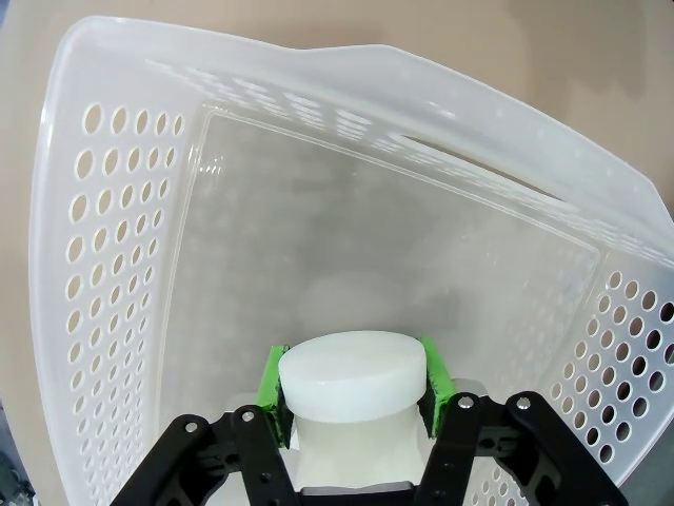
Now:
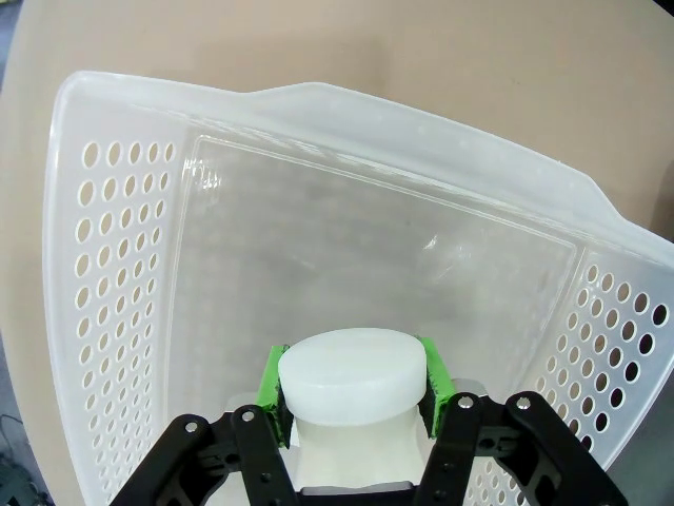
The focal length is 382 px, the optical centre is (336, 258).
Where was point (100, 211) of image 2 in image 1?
[99, 186]
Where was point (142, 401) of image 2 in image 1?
[133, 400]
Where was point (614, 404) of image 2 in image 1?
[637, 413]
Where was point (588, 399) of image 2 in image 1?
[608, 407]
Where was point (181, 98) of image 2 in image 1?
[215, 52]
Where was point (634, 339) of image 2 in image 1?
[659, 349]
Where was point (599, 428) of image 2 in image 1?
[620, 437]
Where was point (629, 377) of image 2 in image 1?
[653, 387]
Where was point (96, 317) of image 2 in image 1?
[88, 310]
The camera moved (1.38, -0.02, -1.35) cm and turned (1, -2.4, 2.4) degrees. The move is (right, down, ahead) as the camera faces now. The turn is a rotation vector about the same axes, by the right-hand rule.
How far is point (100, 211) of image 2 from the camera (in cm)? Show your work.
Same point in image 1: (99, 186)
Lens distortion: too large to triangulate
Depth by eye ≈ 10.7 cm
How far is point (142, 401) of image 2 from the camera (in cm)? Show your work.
Same point in image 1: (133, 400)
Lens distortion: too large to triangulate
Depth by eye ≈ 17.1 cm
